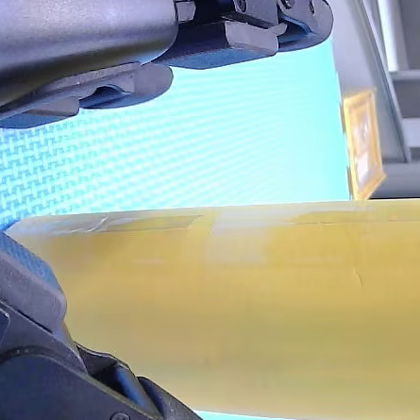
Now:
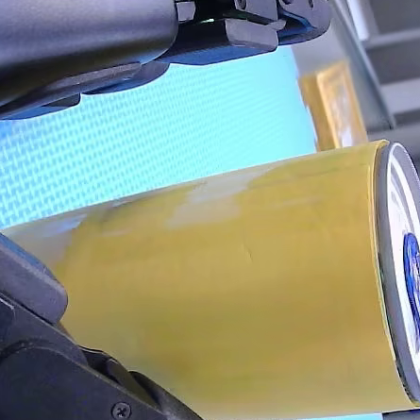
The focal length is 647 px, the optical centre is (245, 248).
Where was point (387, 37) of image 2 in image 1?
[416, 72]
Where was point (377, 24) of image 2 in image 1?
[408, 58]
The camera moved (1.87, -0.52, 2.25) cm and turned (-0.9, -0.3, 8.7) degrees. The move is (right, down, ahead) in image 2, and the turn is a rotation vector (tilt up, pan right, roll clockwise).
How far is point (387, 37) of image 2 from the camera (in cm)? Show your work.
Same point in image 1: (416, 72)
Lens distortion: too large to triangulate
Depth by eye ≈ 227.4 cm
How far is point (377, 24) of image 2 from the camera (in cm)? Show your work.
Same point in image 1: (408, 58)
Lens distortion: too large to triangulate
Depth by eye ≈ 231.9 cm
